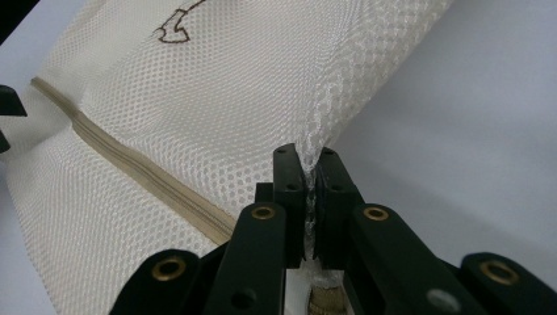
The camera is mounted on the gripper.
In this photo, of the surface at 104,231 and the surface at 326,257, the more distant one is the surface at 104,231.
Out of the surface at 325,226 and the surface at 176,217, closest to the camera is the surface at 325,226.
Of the surface at 122,160 and the surface at 490,175, the camera is closer to the surface at 490,175.
